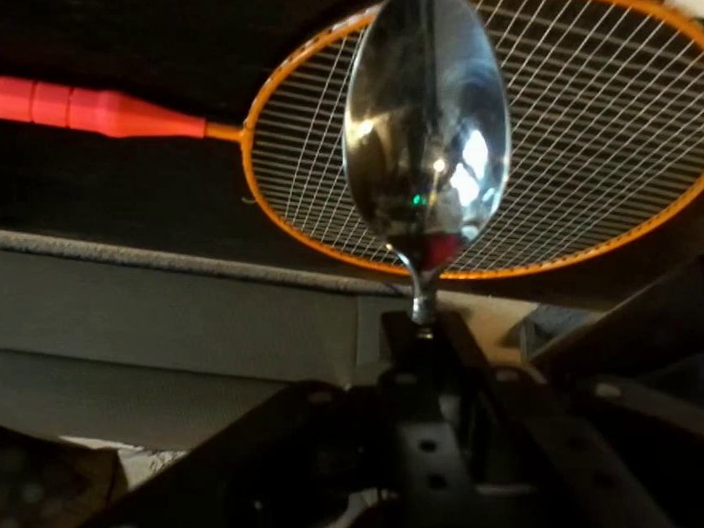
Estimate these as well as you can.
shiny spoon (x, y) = <426, 117>
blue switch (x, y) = No blue switch in this image.
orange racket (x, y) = <576, 142>
